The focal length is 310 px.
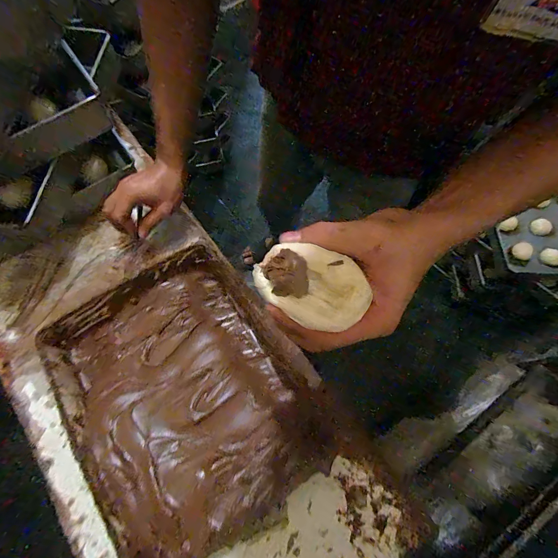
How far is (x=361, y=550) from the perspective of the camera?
0.380 metres

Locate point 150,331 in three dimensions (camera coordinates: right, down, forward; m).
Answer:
(-0.197, 0.081, 0.468)

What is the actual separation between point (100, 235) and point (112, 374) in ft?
0.868

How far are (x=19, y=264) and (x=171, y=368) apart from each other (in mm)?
348

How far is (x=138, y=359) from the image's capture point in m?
0.449

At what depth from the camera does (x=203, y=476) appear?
0.373 meters

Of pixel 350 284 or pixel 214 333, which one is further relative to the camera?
pixel 214 333

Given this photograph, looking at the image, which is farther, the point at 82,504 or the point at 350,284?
the point at 82,504

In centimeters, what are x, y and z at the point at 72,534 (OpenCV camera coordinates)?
(-26.8, 33.2, 37.8)

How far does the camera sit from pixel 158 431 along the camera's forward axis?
405 mm

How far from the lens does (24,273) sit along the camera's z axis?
1.748 feet

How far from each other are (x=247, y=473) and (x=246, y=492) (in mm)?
21

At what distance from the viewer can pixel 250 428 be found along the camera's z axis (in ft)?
1.358

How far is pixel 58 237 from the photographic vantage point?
55.9 centimetres

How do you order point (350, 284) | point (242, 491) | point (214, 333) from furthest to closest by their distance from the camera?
point (214, 333)
point (242, 491)
point (350, 284)

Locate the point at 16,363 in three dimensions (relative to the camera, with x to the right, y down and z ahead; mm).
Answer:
(-413, 133, 470)

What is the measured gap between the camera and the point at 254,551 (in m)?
0.377

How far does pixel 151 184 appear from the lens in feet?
1.563

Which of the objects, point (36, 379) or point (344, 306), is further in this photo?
point (36, 379)

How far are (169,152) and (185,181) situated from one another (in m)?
0.046

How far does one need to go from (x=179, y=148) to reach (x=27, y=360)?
0.408 m

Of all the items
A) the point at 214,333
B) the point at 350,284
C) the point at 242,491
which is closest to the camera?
the point at 350,284

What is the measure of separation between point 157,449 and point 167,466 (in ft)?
0.083
